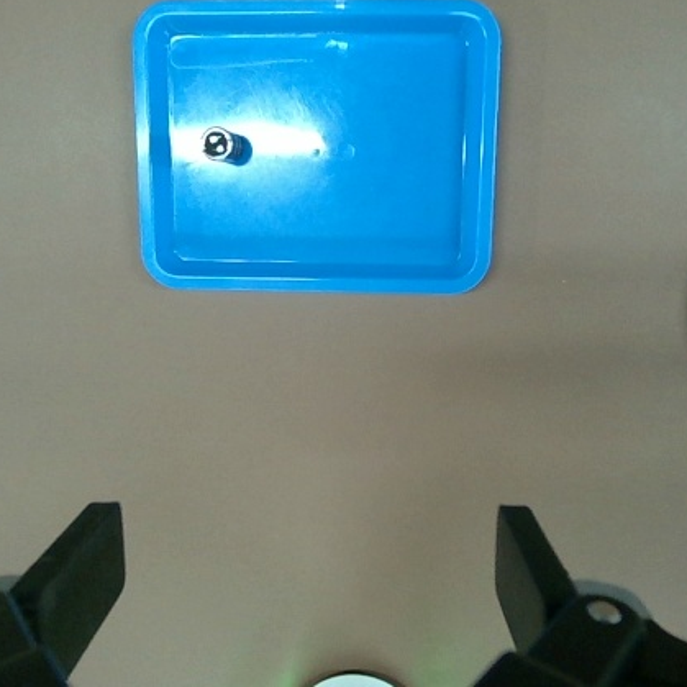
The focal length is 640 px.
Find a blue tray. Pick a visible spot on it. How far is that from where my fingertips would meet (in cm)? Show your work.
Where the fingertips would meet: pixel (309, 540), depth ≈ 16.4 cm
Blue tray: pixel (312, 274), depth ≈ 61.7 cm
Ahead = object depth - fingertip depth = 61.7 - 16.4 = 45.3 cm
Right of the fingertips ≈ -2.6 cm
Down from the fingertips ≈ -8.7 cm
Total distance = sqrt(ahead^2 + right^2 + down^2) = sqrt(45.3^2 + (-2.6)^2 + (-8.7)^2) = 46.2 cm
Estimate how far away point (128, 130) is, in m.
0.618
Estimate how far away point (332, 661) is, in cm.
71.3
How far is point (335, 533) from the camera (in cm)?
68.5
